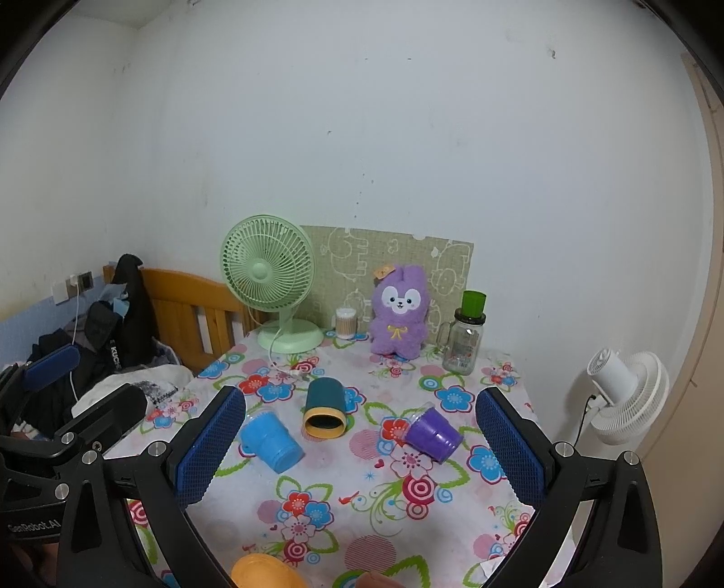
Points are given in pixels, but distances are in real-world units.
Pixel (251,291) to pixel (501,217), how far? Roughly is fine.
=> About 623 millimetres, straight-line.
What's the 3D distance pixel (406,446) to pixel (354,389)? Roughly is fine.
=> I get 175 millimetres.
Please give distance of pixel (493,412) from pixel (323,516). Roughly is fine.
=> Just about 307 millimetres.
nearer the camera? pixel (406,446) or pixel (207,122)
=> Pixel (406,446), it seems.
